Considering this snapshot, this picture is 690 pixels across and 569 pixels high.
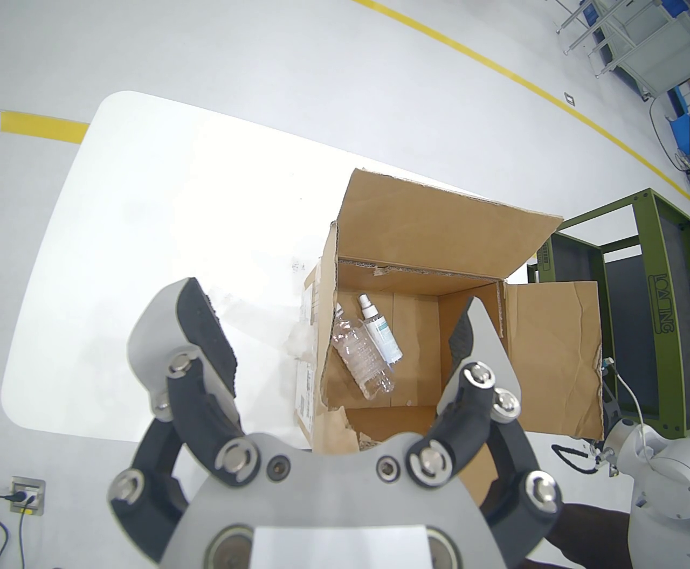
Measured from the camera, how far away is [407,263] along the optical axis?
1.227 ft

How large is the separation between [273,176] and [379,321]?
34.4 centimetres

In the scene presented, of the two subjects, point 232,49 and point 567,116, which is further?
point 567,116

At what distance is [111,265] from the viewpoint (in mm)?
396

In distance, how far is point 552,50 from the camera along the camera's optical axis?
2.17 m

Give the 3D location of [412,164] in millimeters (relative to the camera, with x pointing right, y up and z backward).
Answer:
(422, 672, -1392)

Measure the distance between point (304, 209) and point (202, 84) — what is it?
1.12 metres

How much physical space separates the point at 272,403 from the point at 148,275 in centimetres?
29.4

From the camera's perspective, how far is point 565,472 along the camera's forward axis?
1.39 m

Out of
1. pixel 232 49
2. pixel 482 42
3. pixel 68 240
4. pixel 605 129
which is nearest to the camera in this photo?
pixel 68 240

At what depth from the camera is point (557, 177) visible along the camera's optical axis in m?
1.78

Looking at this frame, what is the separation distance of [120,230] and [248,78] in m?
1.19

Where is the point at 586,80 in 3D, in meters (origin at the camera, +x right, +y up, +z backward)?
(2.526, 2.080, -2.275)

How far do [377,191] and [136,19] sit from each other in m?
1.72

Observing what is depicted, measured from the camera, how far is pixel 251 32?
4.031 ft

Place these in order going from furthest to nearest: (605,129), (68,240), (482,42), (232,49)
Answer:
(605,129), (482,42), (232,49), (68,240)

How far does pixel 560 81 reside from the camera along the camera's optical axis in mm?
2085

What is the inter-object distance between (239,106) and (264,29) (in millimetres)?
532

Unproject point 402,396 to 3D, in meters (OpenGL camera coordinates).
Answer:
(0.130, -0.213, -0.493)

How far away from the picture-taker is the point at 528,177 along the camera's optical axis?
167.2cm

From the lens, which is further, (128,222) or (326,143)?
(326,143)

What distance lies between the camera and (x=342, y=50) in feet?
4.53

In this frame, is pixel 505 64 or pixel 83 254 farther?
pixel 505 64
